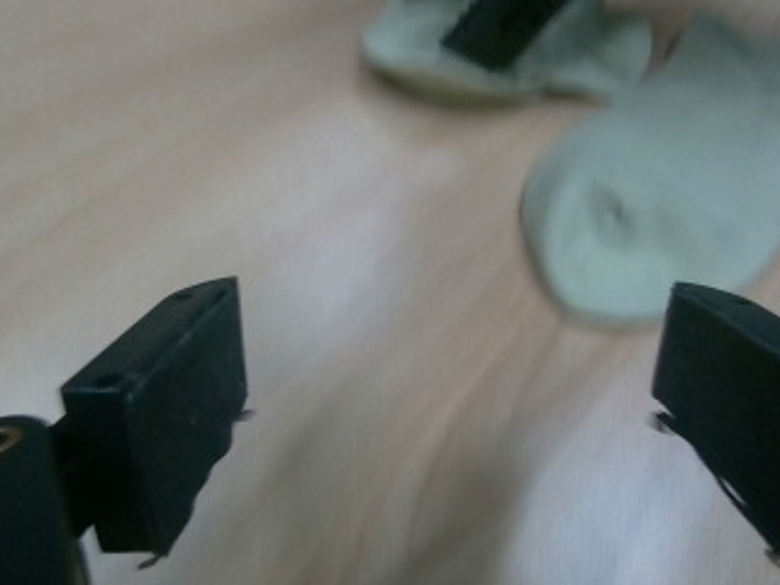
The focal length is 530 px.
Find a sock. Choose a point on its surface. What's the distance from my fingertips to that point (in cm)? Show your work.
Where the fingertips would meet: pixel (450, 323), depth ≈ 11.2 cm
Sock: pixel (669, 193), depth ≈ 17.7 cm
Ahead = object depth - fingertip depth = 17.7 - 11.2 = 6.5 cm
Right of the fingertips ≈ 8.0 cm
Down from the fingertips ≈ -4.0 cm
Total distance = √(ahead² + right² + down²) = √(6.5² + 8.0² + (-4.0)²) = 11.1 cm
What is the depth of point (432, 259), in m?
0.152
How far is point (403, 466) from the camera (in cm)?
12.0
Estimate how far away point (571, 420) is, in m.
0.131
